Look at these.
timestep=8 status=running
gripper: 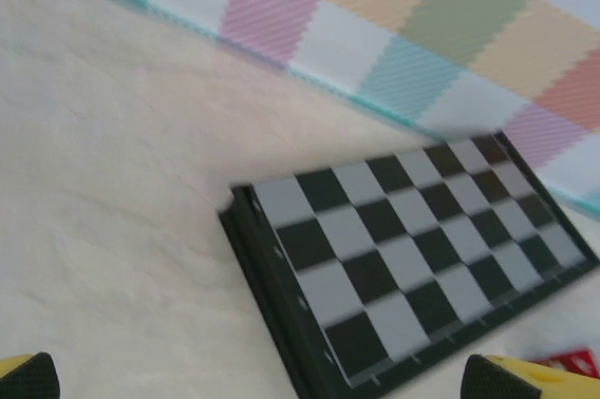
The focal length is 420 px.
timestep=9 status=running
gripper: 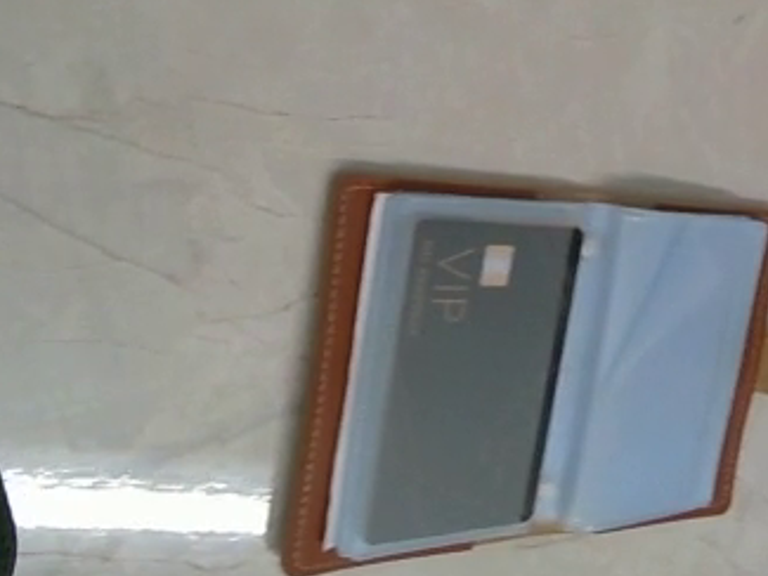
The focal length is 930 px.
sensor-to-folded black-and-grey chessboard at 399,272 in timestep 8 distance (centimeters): 32.9
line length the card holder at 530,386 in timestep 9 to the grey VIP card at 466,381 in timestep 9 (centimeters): 2.1
